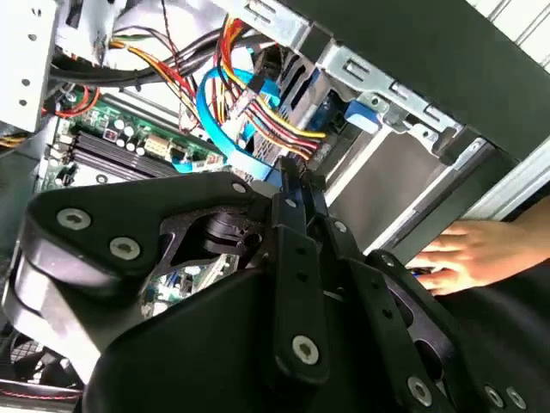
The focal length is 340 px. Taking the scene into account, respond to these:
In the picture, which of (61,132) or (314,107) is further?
(61,132)

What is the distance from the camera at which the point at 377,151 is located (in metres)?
0.302

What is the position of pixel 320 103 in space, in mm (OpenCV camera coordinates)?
(28, -60, 203)

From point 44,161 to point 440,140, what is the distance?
35.1 cm

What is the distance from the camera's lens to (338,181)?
22.9 cm

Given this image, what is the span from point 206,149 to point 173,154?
0.112 ft

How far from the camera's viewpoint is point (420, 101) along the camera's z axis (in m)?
0.180

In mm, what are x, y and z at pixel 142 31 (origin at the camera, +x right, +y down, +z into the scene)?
(-104, -137, 266)

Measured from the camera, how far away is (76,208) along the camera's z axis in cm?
7.2

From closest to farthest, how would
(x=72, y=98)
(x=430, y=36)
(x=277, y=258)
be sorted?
(x=277, y=258)
(x=430, y=36)
(x=72, y=98)

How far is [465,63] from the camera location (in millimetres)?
165

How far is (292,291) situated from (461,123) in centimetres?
16.9

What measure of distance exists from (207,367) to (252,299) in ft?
0.071

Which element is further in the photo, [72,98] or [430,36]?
[72,98]

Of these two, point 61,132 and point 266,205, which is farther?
point 61,132

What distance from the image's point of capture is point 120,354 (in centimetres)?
5.5

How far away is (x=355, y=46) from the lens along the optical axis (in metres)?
0.151

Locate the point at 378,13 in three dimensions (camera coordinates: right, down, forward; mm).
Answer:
(44, -81, 142)

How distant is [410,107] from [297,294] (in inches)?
5.69

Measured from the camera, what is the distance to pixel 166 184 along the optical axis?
9.4 centimetres

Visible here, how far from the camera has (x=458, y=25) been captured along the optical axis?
15.2 centimetres

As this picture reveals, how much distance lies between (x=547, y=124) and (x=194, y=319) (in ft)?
0.769

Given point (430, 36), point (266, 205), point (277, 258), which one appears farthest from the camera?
point (430, 36)
